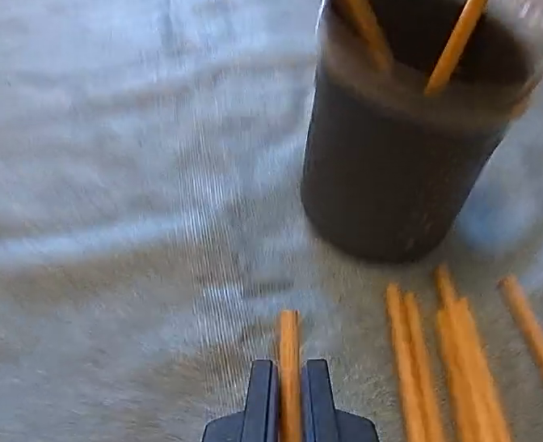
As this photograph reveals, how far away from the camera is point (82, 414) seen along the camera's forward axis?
0.172 meters

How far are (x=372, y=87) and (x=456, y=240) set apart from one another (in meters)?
0.109

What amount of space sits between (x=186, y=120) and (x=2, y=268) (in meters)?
0.128

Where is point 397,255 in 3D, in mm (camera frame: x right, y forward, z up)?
(55, 215, -15)

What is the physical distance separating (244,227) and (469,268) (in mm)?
107

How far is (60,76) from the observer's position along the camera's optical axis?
0.985ft

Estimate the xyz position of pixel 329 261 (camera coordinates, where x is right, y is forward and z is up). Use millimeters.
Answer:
(26, 219, -18)

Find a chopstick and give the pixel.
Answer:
[288,347]

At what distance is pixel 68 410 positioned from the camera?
6.80 inches

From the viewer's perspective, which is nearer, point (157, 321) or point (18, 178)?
point (157, 321)

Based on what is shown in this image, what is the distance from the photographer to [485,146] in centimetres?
16.8

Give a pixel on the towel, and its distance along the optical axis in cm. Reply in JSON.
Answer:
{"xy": [36, 161], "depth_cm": 25.3}

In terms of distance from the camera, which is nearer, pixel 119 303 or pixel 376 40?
pixel 376 40

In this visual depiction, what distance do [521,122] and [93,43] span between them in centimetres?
29.6

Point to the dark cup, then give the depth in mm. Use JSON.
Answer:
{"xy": [396, 145], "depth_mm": 165}

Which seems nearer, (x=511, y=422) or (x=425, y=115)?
(x=425, y=115)

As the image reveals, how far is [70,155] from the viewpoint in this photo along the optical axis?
256mm

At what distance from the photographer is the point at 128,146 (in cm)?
26.0

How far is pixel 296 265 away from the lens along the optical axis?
0.712 ft

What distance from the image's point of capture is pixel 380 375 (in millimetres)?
187
